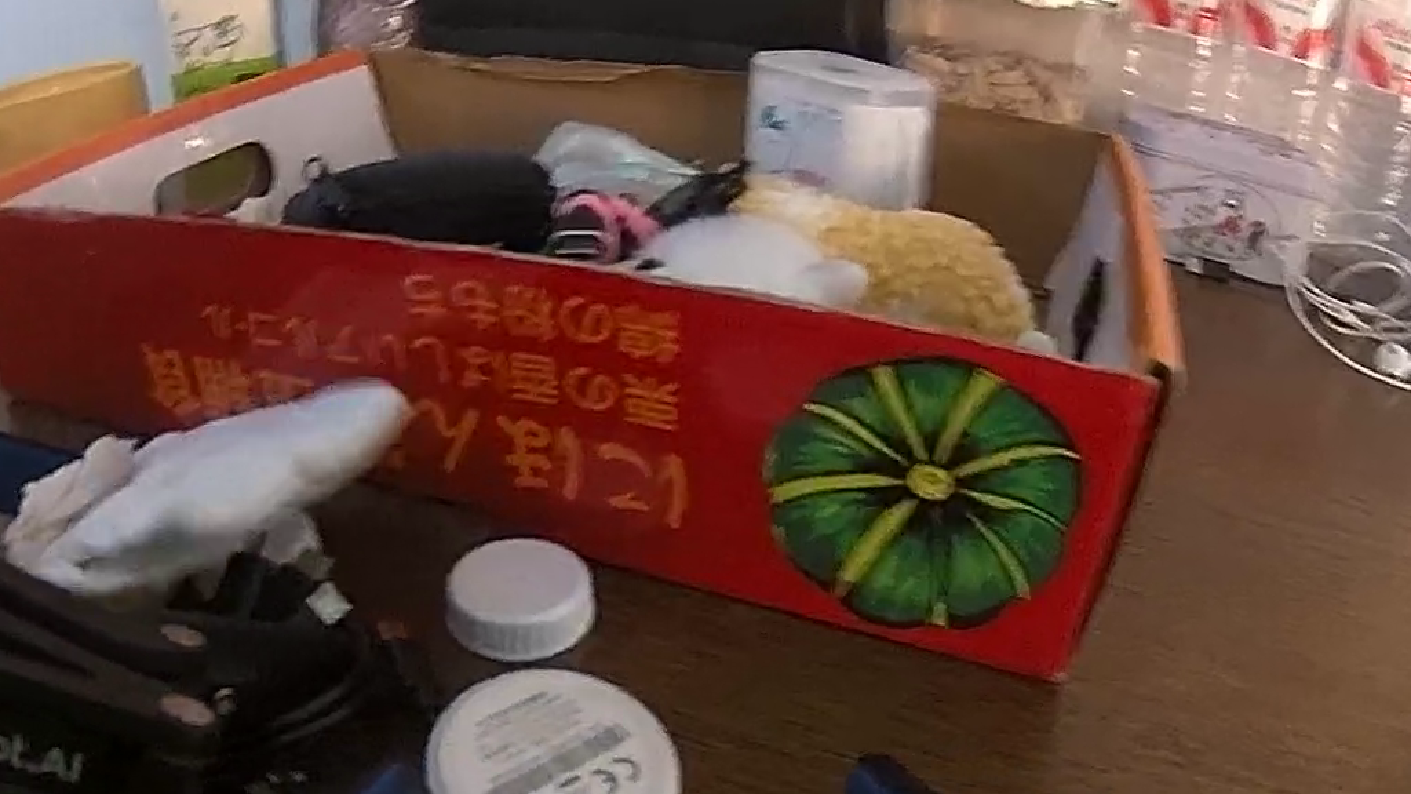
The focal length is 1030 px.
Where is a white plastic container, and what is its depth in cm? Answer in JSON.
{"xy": [848, 124], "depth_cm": 31.0}
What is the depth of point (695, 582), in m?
0.223
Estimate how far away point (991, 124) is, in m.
0.345
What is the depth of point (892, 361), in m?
0.174
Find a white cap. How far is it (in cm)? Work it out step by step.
Location: (520, 597)
Opposite edges: (447, 601), (594, 601)
Size in the image = 594 − 447 = 147 px
Real size ≈ 3.0 cm
Distance from the camera = focal length × real size ÷ size in the image = 1030 × 3.0 ÷ 147 = 21.0 cm
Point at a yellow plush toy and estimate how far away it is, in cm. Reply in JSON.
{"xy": [933, 268], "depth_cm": 25.7}
